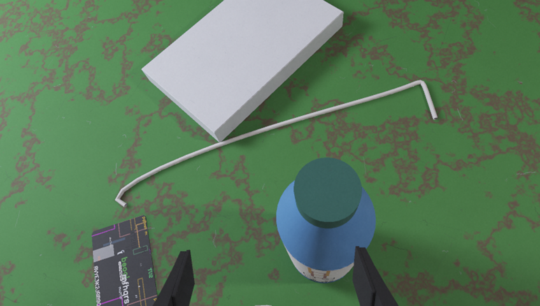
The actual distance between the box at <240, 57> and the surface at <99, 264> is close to 24 centimetres.
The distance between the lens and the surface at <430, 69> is 37 centimetres.
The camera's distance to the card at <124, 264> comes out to 32 centimetres.
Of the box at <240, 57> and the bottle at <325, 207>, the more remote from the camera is the box.
